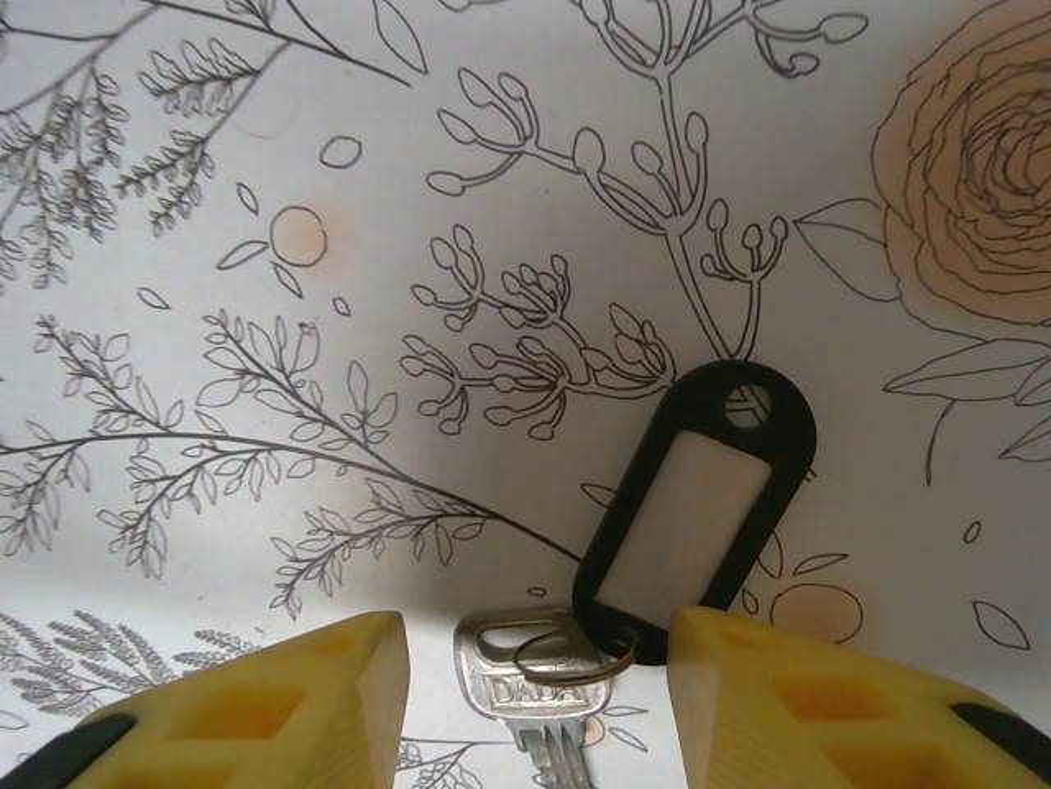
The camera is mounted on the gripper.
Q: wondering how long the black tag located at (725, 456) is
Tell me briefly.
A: Looks like 4.4 cm.
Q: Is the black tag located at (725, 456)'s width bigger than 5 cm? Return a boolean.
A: False
